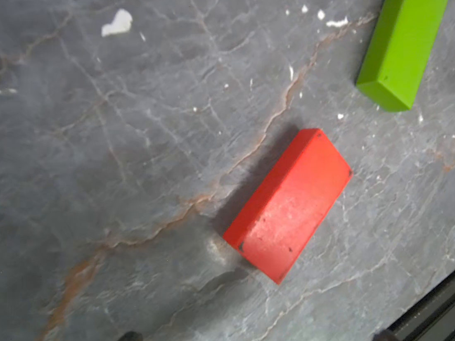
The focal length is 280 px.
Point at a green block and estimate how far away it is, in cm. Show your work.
Location: (416, 0)
Endpoints: (375, 27), (432, 47)
Apparent size = sqrt((432 - 375)^2 + (47 - 27)^2) = 60 px
Real size ≈ 3.2 cm
Distance = focal length * real size / apparent size = 280 * 3.2 / 60 = 14.9 cm
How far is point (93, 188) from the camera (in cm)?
9.8
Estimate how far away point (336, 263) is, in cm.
15.4
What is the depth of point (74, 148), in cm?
9.4
